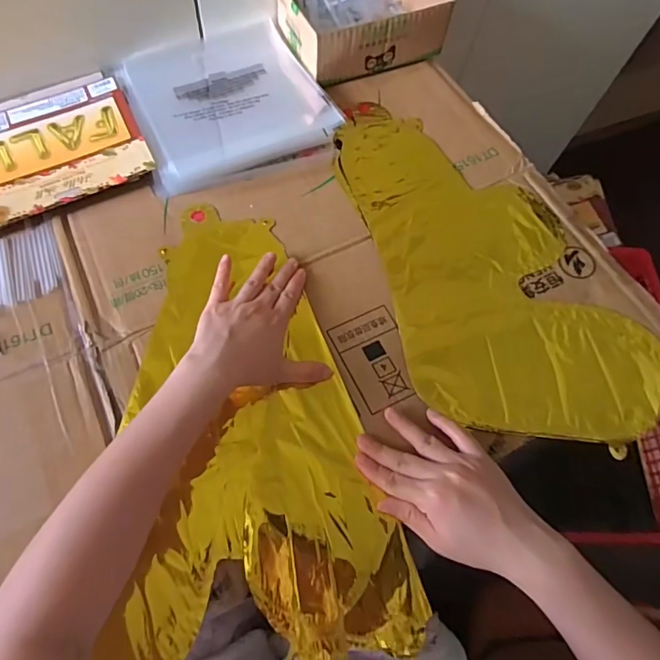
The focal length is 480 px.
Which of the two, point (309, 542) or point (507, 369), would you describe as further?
point (507, 369)

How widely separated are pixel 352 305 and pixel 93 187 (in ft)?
0.993

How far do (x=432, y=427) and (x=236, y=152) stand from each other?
0.360 meters

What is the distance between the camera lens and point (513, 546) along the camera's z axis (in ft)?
1.228

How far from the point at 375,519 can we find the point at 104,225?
1.295 ft

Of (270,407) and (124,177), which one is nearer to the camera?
(270,407)

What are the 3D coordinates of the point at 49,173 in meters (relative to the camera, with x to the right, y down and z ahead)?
(-0.305, -0.170, 0.493)

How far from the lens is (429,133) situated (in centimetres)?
58.4

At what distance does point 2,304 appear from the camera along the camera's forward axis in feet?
1.462

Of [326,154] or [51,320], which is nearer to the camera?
[51,320]

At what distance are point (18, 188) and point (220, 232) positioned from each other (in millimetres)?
221

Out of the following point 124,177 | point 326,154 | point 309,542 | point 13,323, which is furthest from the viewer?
point 326,154

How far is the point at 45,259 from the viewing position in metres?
0.471

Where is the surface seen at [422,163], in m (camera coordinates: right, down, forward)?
(0.103, -0.190, 0.548)

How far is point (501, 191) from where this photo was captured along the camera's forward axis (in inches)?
21.37

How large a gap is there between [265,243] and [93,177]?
0.661 ft

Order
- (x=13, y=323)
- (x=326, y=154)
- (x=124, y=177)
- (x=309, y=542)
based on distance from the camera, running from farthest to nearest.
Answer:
(x=326, y=154) → (x=124, y=177) → (x=13, y=323) → (x=309, y=542)

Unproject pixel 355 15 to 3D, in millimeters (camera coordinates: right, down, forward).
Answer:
(32, -407, 608)

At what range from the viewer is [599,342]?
0.489 meters

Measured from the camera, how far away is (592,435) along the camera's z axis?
1.499 ft

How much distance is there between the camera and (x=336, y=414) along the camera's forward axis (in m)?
0.442

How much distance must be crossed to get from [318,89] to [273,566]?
50.8 cm

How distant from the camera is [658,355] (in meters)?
0.489
